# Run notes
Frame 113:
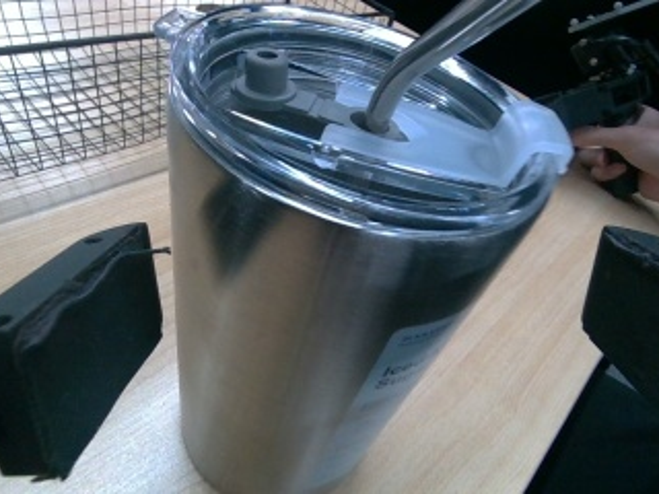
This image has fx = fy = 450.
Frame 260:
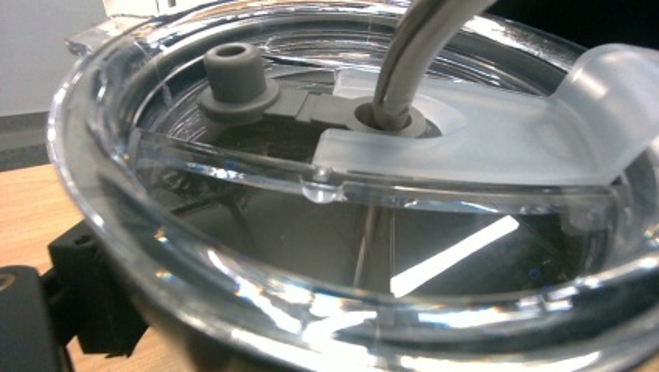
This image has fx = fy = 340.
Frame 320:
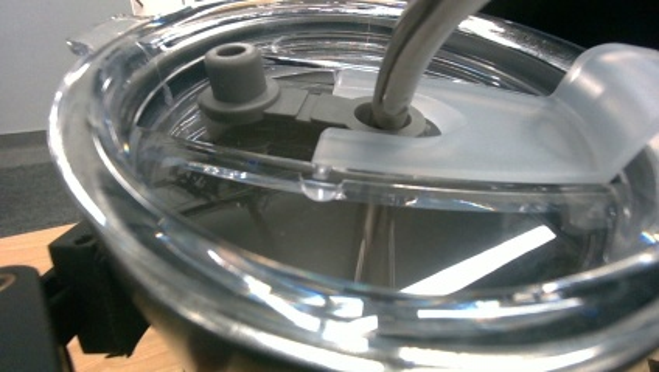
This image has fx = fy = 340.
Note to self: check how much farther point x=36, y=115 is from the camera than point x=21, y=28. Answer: 20.1 cm.
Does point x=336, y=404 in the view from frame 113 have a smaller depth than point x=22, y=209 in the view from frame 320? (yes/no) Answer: Yes.
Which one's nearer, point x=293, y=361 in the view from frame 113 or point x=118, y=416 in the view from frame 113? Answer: Point x=293, y=361 in the view from frame 113.
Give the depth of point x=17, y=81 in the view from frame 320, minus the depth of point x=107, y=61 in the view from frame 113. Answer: 88.3 cm.
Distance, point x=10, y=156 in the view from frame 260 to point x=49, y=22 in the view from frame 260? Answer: 52.6 cm.
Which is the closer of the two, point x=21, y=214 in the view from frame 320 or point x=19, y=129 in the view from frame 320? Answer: Point x=21, y=214 in the view from frame 320.
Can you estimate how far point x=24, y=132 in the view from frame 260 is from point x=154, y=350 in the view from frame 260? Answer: 164.9 cm.
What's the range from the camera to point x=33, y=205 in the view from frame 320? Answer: 118.4 cm.
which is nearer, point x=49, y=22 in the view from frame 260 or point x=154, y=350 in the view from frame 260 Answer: Point x=154, y=350 in the view from frame 260.
